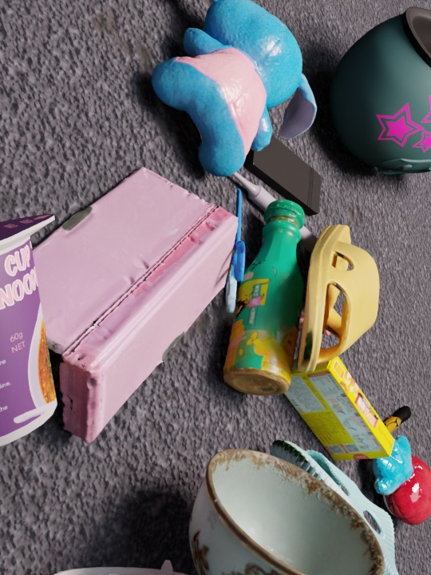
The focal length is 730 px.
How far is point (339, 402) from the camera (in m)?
0.80
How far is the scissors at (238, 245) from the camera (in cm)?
73.5
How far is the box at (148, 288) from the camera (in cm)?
62.1
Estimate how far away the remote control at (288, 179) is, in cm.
87.6
